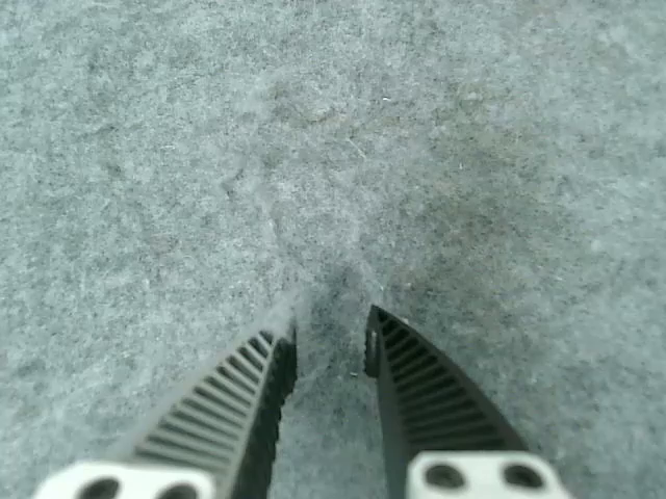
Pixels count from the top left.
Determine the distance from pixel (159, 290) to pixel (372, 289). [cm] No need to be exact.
Approximately 7 centimetres.

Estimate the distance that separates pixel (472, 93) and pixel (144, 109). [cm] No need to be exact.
That's roughly 13 centimetres.

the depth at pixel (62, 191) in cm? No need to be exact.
The camera is 18 centimetres from pixel (62, 191).

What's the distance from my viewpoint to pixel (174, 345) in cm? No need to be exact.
Maybe 16 centimetres.

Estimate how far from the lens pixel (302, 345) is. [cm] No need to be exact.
Close to 16 centimetres.

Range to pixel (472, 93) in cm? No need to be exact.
I'd estimate 18 centimetres.

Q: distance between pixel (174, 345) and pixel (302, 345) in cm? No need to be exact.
The distance is about 4 centimetres.

